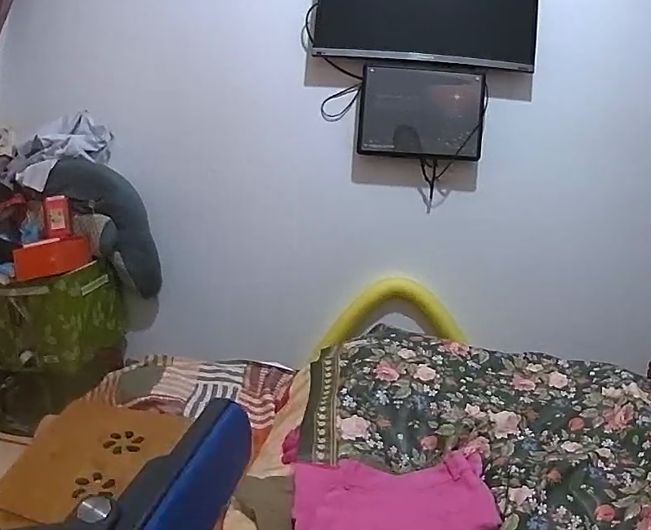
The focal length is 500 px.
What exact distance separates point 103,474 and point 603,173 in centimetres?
173.1

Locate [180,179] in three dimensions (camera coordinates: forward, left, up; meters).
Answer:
(1.706, 0.522, 0.291)

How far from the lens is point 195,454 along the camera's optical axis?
0.337ft

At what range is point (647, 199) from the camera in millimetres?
1569

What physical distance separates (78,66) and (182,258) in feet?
2.79

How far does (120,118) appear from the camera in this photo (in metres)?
1.68

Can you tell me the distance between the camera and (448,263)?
5.538 ft

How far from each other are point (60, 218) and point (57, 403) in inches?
22.30

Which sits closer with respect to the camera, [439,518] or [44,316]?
[439,518]

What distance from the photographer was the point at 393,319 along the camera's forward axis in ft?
5.66

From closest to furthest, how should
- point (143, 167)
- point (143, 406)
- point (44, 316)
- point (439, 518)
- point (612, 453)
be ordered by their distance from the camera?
point (439, 518) → point (612, 453) → point (143, 406) → point (44, 316) → point (143, 167)

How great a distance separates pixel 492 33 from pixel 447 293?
0.90m

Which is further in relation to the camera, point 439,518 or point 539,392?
point 539,392

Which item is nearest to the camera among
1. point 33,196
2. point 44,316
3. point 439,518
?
point 439,518

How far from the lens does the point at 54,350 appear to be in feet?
4.49

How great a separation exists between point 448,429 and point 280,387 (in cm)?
44.4

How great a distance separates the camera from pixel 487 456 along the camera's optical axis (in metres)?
0.72

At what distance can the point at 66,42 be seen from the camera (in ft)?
5.40

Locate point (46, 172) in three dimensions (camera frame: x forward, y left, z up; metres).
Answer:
(1.482, 0.960, 0.294)

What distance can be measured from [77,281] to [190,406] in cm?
70.0

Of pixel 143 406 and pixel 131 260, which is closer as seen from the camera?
pixel 143 406

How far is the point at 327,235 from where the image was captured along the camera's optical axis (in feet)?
5.59

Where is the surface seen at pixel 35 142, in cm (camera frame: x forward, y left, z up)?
(153.4, 105.9, 40.9)
